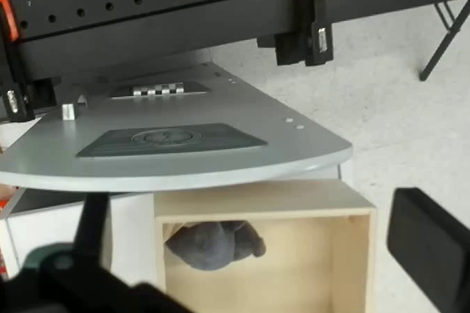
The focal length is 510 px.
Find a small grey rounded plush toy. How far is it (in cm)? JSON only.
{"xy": [212, 244], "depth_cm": 30.9}
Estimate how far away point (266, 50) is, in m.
1.13
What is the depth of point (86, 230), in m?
0.13
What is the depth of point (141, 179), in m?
0.31
